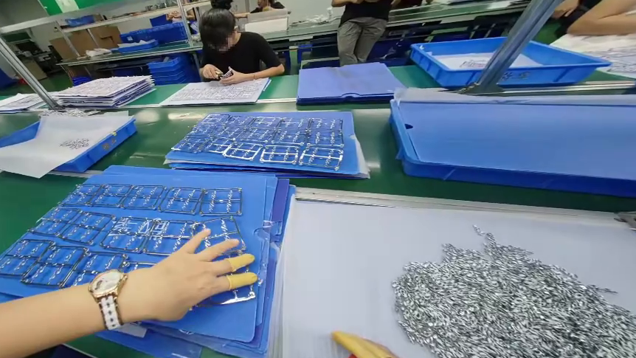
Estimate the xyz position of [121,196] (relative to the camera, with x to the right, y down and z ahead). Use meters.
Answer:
(-0.431, 0.064, 0.414)

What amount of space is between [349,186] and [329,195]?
3.35 inches

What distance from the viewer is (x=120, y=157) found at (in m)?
0.670

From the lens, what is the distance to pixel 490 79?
1.002 metres

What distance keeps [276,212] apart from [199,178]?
0.701 feet

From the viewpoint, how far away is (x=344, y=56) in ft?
7.704

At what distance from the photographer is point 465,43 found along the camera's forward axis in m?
1.410

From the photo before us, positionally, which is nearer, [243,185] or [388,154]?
[243,185]

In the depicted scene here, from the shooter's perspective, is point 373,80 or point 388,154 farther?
point 373,80

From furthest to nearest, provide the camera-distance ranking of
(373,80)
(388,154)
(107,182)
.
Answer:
1. (373,80)
2. (388,154)
3. (107,182)

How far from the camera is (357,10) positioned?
2021mm

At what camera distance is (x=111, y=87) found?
91.3 cm

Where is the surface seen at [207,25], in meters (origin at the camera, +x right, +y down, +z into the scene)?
(-0.427, -0.869, 0.818)

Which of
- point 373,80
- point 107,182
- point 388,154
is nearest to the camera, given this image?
point 107,182

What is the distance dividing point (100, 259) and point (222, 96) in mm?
983

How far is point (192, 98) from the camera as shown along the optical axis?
0.990 metres

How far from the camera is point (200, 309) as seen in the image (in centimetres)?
29.8

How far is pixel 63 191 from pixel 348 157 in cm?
94.9

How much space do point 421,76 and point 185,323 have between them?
5.005ft

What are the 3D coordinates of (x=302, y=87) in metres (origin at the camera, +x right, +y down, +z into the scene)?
(-0.057, -0.526, 1.031)

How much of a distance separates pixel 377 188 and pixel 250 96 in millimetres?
728

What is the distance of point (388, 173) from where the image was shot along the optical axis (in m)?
0.747
